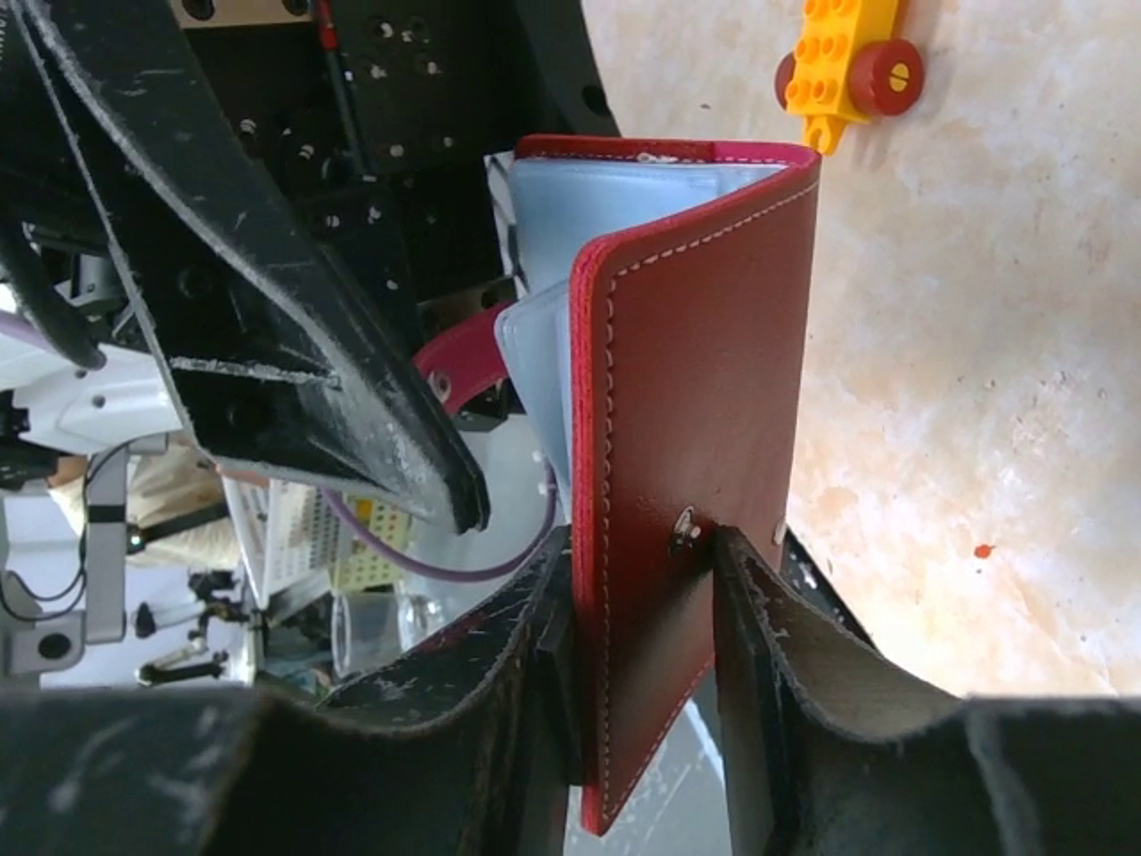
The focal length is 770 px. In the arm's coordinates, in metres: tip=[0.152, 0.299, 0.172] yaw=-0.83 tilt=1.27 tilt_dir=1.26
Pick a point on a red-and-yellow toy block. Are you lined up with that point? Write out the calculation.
Red-and-yellow toy block: at (851, 75)
Spot straight below the gripper: (1104, 532)
Gap right in the image ≈ -0.067 m
Gap up in the image ≈ 0.171 m
Image right, in the arm's axes = (cos(yaw), sin(yaw)) = (cos(-0.83), sin(-0.83)) = (0.675, -0.738)
Image up, in the arm's axes = (-sin(yaw), cos(yaw)) = (0.738, 0.675)
Move = gap right × image right + gap up × image up = -0.067 × (0.675, -0.738) + 0.171 × (0.738, 0.675) = (0.081, 0.165) m
New position = tip + move = (0.152, 0.299) + (0.081, 0.165) = (0.233, 0.464) m
Distance to move = √(0.081² + 0.165²) = 0.184 m
Lined up (within 0.02 m)? 0.184 ≥ 0.02, so no
